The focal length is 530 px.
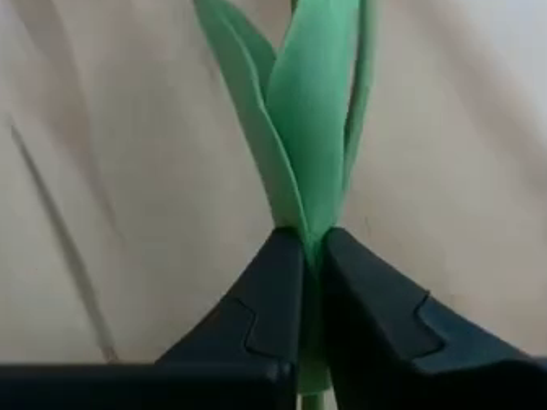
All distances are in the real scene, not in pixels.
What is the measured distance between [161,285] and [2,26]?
0.09 metres

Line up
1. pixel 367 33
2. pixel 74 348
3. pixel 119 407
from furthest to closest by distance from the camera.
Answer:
pixel 367 33 > pixel 74 348 > pixel 119 407

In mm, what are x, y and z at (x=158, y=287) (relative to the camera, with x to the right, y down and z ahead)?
(-30, 21, 140)

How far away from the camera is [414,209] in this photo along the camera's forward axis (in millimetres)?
152

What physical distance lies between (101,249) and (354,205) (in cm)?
7.0

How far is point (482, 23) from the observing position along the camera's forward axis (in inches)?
6.63

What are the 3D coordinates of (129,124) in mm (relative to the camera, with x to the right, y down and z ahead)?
(-41, -23, 148)

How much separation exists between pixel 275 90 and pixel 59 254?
72 mm

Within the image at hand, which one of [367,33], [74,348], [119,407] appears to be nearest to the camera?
[119,407]

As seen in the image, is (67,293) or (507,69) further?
(507,69)

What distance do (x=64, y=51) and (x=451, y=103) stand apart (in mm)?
117

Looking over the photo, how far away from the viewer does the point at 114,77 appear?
151 millimetres

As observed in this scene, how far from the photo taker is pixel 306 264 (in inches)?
3.63

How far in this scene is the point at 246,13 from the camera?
0.16 metres

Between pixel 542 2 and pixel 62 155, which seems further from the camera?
pixel 542 2

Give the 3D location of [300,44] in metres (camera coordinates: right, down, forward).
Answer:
(0.006, -0.037, 0.119)

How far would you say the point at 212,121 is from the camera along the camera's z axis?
0.15 meters

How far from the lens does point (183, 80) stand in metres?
0.15

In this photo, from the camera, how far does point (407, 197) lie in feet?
0.50

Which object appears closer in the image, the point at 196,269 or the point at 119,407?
the point at 119,407

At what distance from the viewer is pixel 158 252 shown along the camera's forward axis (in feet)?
0.47

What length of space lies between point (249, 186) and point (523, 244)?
80 millimetres
